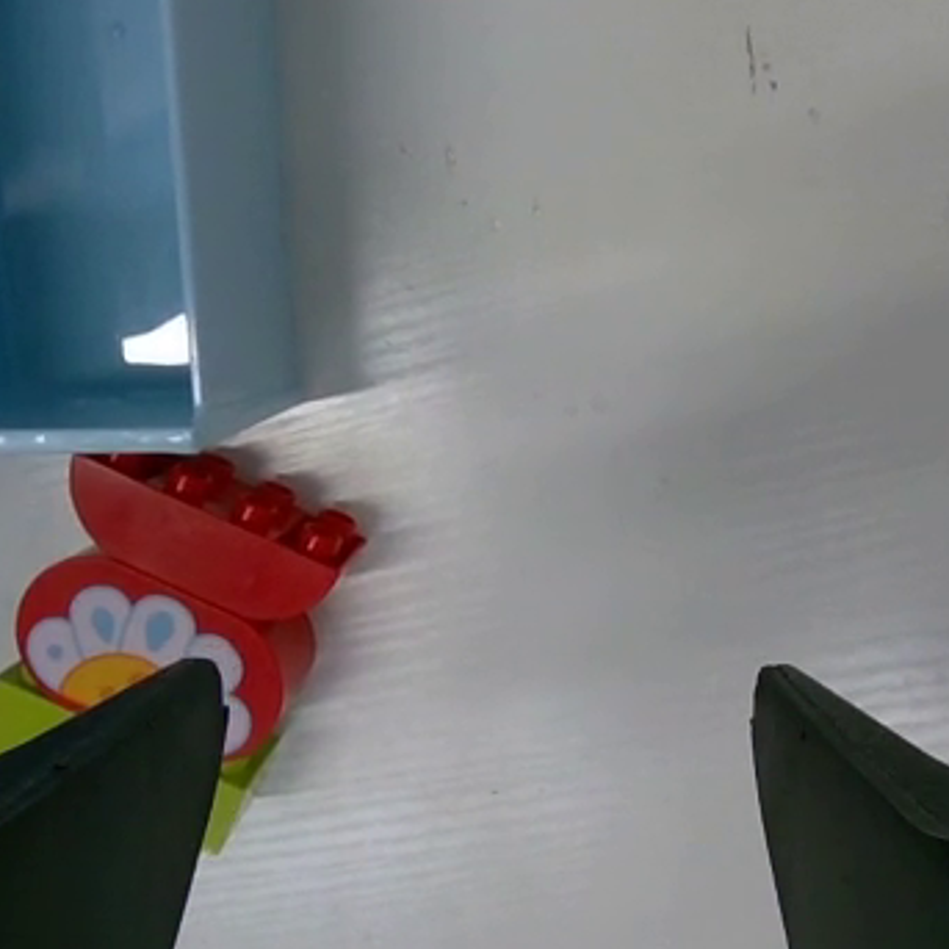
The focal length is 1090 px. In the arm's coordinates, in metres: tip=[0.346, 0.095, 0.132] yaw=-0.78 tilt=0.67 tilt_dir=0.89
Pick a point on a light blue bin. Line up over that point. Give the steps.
Light blue bin: at (12, 92)
Where the gripper would land: (542, 530)
Offset right in the picture ≈ -0.120 m
Offset up in the picture ≈ 0.100 m
Picture right, in the arm's axes = (cos(yaw), sin(yaw)) = (cos(-0.78), sin(-0.78)) = (0.711, -0.703)
Picture up, in the arm's axes = (-sin(yaw), cos(yaw)) = (0.703, 0.711)
Move = offset right * picture right + offset up * picture up = -0.120 * (0.711, -0.703) + 0.100 * (0.703, 0.711) = (-0.015, 0.155) m
New position = tip + move = (0.346, 0.095) + (-0.015, 0.155) = (0.331, 0.250) m
Length of the move = sqrt((-0.015)^2 + 0.155^2) = 0.156 m
Lined up before moving (within 0.02 m)? 0.156 >= 0.02, so no
